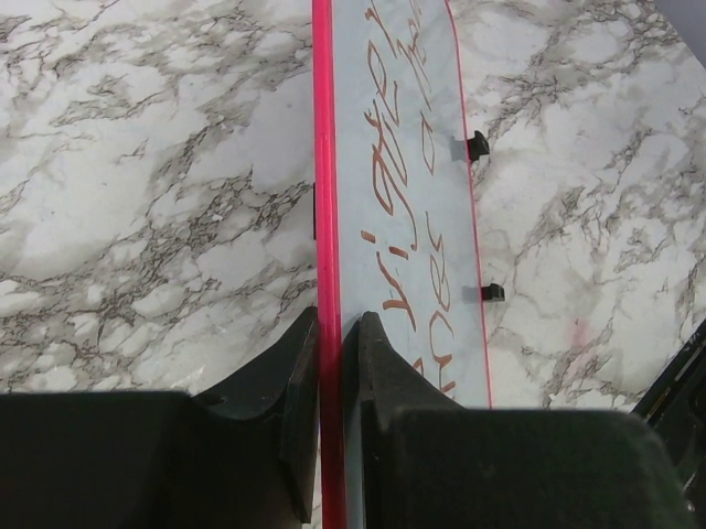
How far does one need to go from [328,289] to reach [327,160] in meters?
0.042

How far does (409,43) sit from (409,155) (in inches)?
3.47

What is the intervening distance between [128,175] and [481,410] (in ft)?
1.289

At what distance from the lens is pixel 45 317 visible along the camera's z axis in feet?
1.063

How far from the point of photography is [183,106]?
38.3 cm

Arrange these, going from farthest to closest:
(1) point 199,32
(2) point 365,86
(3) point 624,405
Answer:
(3) point 624,405 > (1) point 199,32 > (2) point 365,86

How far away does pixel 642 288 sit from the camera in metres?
0.476

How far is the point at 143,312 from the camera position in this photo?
342 millimetres

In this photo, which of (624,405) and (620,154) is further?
(620,154)

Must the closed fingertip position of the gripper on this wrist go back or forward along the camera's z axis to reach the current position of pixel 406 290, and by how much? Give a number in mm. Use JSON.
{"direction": "forward", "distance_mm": 53}

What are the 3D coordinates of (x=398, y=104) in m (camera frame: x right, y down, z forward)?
(0.022, -0.087, 0.225)

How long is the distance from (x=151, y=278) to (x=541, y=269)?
0.371m

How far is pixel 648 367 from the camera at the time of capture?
45.7 cm

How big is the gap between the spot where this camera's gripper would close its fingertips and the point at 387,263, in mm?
43

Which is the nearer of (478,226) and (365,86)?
(365,86)

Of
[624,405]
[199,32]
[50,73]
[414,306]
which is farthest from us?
[624,405]

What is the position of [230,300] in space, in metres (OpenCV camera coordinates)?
(-0.105, 0.026, 0.361)

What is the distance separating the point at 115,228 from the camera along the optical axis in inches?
13.75

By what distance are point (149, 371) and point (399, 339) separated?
0.785ft

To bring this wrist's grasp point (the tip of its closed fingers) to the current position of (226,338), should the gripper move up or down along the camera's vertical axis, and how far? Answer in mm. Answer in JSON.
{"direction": "down", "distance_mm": 38}

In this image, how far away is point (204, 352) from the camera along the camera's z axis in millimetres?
348

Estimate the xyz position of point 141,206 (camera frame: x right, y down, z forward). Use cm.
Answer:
(-17.8, -5.3, 35.8)

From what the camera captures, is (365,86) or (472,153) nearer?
(365,86)

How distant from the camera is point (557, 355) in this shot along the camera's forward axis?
0.432 m

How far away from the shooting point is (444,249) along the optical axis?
288 mm

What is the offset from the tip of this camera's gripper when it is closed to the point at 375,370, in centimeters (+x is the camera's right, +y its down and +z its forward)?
(1.1, 0.3, -5.5)

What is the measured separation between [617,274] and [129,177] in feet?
1.630
